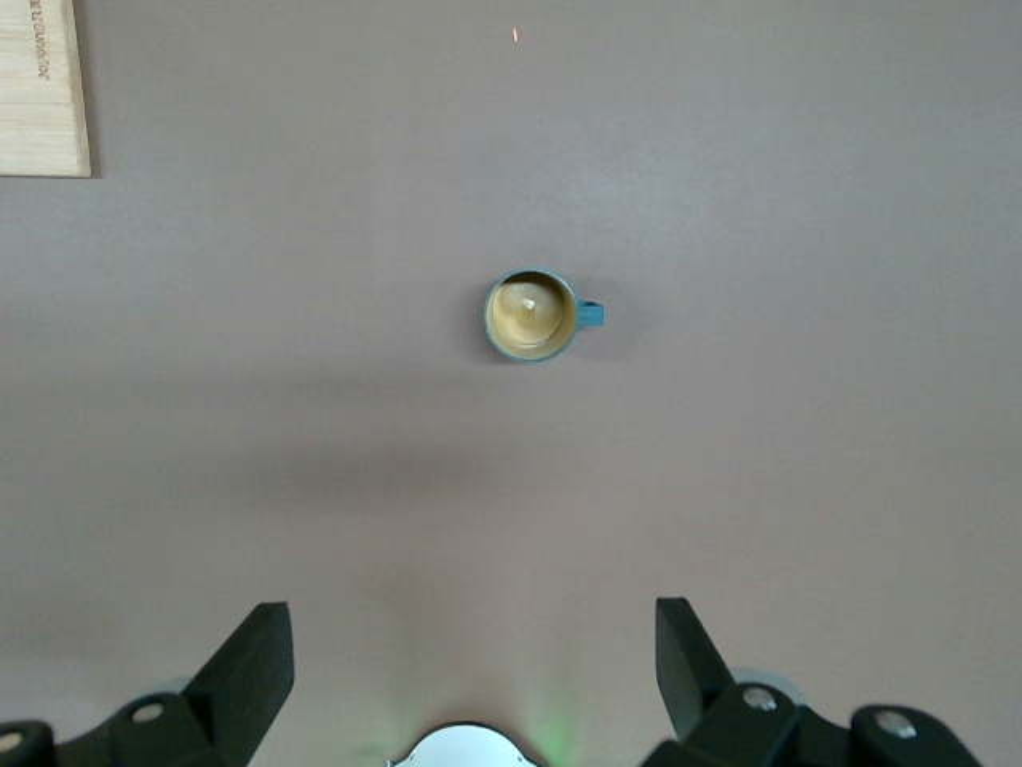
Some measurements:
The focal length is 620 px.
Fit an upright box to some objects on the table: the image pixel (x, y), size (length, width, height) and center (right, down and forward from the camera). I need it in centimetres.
- blue mug: [530, 315], [10.1, 8.8, 5.1], [2.5, -7.0, 60.2] cm

